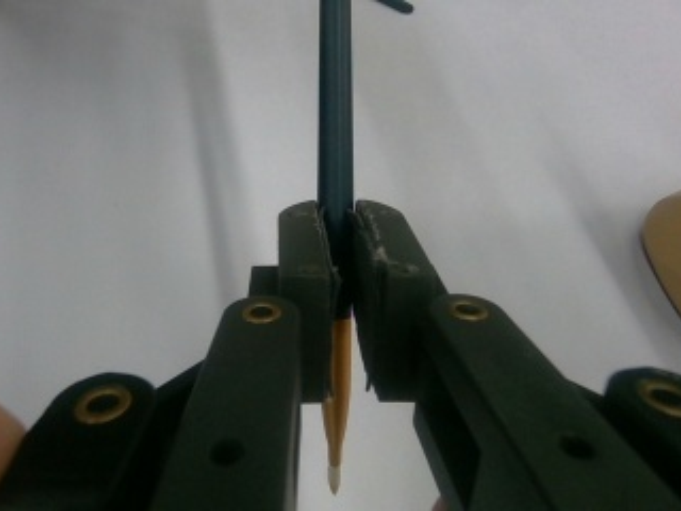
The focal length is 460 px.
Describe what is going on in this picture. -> A dark gripper is holding a long, slim stick that is dark blue-green on its upper part and orange-brown below, narrowing to a pale tip. Behind it is a plain, pale grey-white surface with soft shadows. Part of a rounded tan object shows at the right edge, and the end of something thin and dark shows at the top.
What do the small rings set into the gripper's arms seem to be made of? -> Brass-coloured metal
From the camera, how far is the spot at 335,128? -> The camera is 4.3in from the spot at 335,128.
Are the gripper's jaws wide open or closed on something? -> Closed on something
